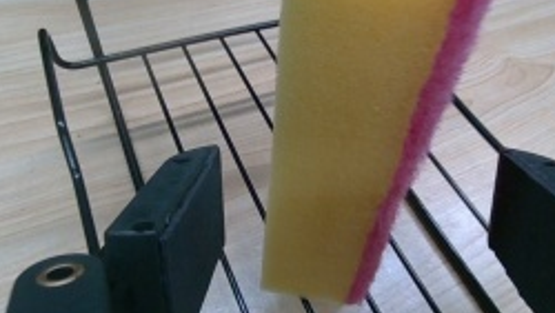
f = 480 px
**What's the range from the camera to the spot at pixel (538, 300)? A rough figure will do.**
8 centimetres

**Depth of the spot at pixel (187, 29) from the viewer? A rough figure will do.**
28 centimetres

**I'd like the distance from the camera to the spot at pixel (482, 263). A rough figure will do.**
19 centimetres

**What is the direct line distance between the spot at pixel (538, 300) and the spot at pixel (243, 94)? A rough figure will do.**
19 centimetres

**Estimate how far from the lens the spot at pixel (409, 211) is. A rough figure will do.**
21 centimetres

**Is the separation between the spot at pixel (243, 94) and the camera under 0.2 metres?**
no

